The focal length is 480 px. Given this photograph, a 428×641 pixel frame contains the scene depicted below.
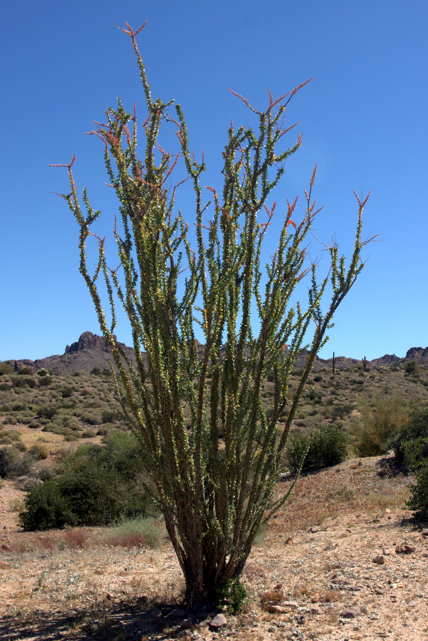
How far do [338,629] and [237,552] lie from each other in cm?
108

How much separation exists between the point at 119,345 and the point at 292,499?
26.2 feet

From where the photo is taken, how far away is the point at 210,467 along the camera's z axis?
4.73m

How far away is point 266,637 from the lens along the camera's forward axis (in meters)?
4.13

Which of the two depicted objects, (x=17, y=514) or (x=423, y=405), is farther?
(x=423, y=405)

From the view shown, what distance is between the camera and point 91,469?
1333cm

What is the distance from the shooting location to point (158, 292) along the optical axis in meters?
4.21

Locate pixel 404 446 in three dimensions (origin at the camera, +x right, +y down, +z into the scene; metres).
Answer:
(4.46, 2.96, 11.35)

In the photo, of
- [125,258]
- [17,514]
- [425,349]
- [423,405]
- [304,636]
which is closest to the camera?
[304,636]

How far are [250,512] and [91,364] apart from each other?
59972 millimetres

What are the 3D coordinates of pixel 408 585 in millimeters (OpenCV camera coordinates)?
(2099, 2867, 5234)

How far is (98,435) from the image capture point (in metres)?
25.8

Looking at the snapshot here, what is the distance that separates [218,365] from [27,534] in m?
8.73

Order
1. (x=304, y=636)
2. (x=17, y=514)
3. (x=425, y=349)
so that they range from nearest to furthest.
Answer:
(x=304, y=636) < (x=17, y=514) < (x=425, y=349)

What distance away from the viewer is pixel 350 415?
90.9 ft

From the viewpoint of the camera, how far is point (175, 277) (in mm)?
4230

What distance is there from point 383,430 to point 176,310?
43.7 ft

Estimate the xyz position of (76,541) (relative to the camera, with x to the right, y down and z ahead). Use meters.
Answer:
(-2.57, 4.14, 9.08)

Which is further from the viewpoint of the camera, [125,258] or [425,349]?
[425,349]

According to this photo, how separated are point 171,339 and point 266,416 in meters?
1.39

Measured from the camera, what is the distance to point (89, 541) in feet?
29.6

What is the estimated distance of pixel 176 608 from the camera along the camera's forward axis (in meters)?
4.88
